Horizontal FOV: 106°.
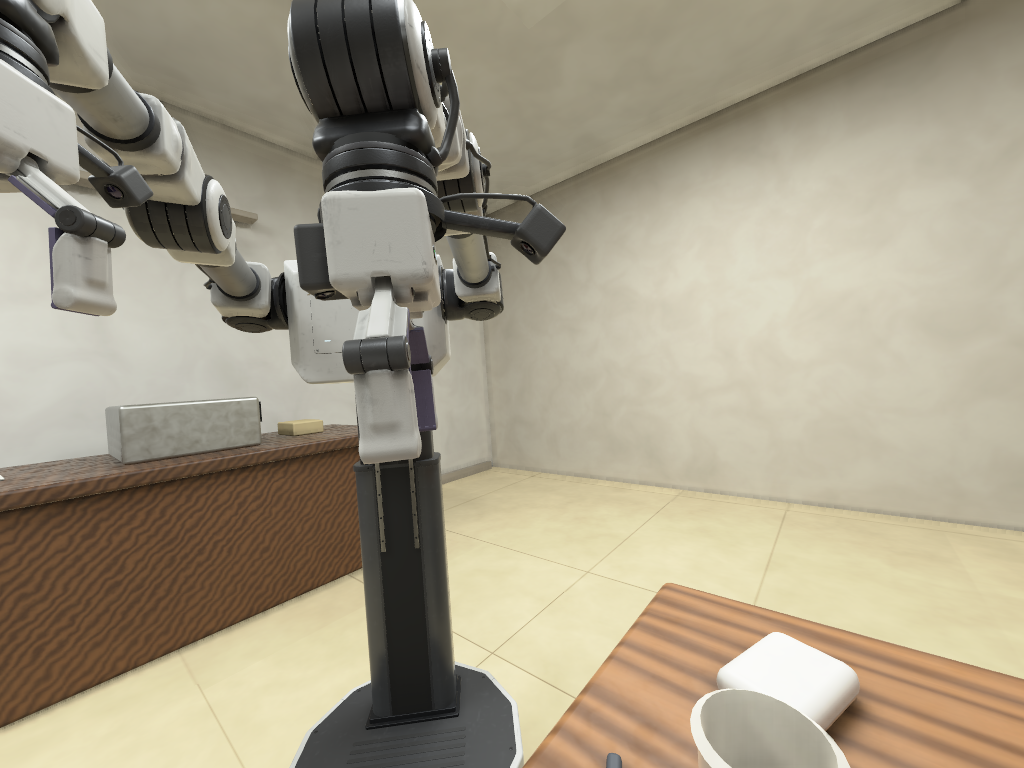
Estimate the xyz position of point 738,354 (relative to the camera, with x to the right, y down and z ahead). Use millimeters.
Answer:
(1895, -247, 3265)

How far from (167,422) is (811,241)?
13.933ft

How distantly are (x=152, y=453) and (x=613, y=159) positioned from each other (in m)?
4.24

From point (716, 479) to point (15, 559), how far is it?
413.5 cm

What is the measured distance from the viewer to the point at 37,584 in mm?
1474

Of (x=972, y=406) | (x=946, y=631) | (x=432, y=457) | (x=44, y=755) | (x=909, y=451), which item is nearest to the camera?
(x=432, y=457)

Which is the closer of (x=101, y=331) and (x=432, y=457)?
(x=432, y=457)

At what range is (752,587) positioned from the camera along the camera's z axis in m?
1.96

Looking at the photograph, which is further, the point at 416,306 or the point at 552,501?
the point at 552,501

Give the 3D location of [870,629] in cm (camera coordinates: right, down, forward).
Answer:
(147.2, 100.8, 160.3)

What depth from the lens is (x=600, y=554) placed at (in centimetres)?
243.4

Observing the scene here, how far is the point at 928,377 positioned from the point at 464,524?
11.071 feet

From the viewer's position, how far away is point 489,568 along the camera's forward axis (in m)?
2.35

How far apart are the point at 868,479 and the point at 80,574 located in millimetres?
4439

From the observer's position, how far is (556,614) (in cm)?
185.0

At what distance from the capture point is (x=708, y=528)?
2.71 meters

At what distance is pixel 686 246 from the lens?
3.48 m

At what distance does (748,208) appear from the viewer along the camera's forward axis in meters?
3.17

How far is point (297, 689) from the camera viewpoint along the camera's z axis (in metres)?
1.49

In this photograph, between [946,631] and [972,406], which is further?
[972,406]

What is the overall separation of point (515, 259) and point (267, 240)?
2.57m

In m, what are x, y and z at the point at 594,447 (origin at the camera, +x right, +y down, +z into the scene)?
(0.882, 0.679, 4.175)

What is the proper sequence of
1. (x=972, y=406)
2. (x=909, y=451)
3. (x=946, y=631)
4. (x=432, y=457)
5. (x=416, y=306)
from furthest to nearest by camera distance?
(x=909, y=451) > (x=972, y=406) > (x=946, y=631) > (x=432, y=457) > (x=416, y=306)
